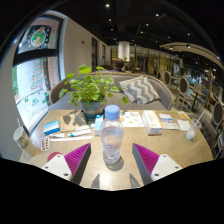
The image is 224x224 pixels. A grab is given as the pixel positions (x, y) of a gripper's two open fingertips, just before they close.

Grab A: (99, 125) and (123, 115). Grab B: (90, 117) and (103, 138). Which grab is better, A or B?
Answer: A

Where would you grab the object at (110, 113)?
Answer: [[99, 121], [124, 122]]

